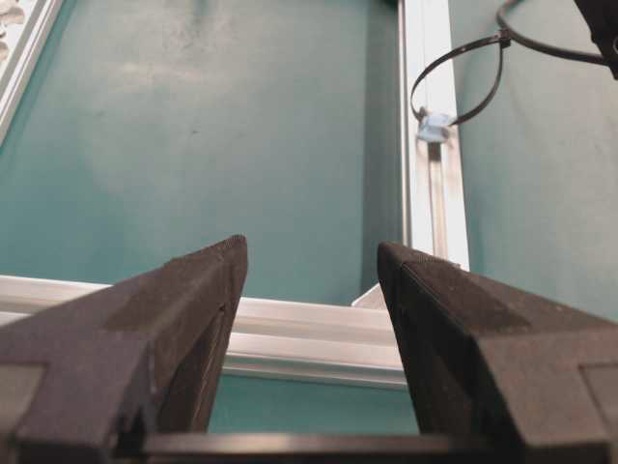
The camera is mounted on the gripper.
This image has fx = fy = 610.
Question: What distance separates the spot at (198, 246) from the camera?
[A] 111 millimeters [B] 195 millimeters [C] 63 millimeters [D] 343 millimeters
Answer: D

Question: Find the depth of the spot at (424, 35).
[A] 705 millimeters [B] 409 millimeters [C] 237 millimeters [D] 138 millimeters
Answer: B

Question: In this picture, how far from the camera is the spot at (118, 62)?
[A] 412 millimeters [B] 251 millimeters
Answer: A

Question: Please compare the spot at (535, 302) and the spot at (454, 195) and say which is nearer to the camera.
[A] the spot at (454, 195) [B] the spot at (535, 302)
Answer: B

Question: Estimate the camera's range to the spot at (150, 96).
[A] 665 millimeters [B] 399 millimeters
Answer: B

